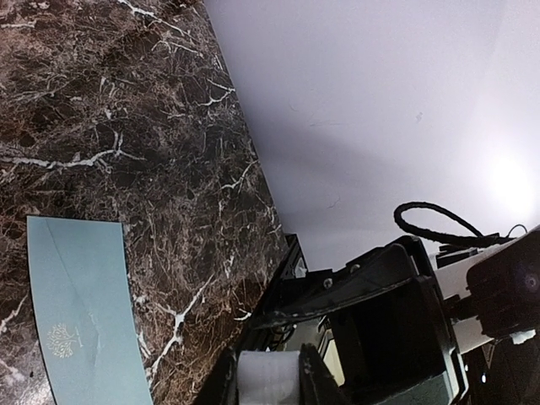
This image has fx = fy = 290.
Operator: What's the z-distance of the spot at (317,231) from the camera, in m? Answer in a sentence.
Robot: The range from the camera to the spot at (317,231) is 0.773 metres.
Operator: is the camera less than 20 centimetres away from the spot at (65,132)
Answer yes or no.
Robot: No
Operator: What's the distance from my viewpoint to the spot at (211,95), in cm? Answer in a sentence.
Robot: The spot at (211,95) lies at roughly 53.1 centimetres from the camera.
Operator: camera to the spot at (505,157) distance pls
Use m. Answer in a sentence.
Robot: The distance between the lens and the spot at (505,157) is 0.533 metres.
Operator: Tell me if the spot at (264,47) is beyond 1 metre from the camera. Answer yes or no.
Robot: No
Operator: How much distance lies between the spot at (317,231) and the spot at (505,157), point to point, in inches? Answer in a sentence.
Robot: As the crow flies, the spot at (317,231) to the spot at (505,157) is 21.4 inches.
